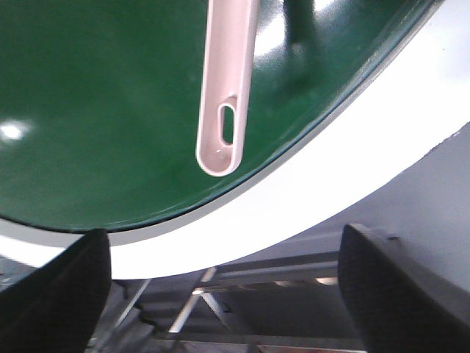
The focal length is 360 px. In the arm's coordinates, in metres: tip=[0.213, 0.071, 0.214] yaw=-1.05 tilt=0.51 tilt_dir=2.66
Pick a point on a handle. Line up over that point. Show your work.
Handle: at (232, 18)
Going straight down, the gripper lands at: (338, 55)
Error right in the picture ≈ -0.056 m
Error up in the picture ≈ 0.035 m
Picture right, in the arm's axes = (cos(yaw), sin(yaw)) = (cos(-1.05), sin(-1.05)) = (0.498, -0.867)
Picture up, in the arm's axes = (-sin(yaw), cos(yaw)) = (0.867, 0.498)
Move = error right * picture right + error up * picture up = -0.056 * (0.498, -0.867) + 0.035 * (0.867, 0.498) = (0.002, 0.066) m
Goal = tip + move = (0.213, 0.071) + (0.002, 0.066) = (0.215, 0.137) m
Distance to move = sqrt(0.002^2 + 0.066^2) = 0.066 m
Lined up before moving (within 0.02 m)? 0.066 >= 0.02, so no
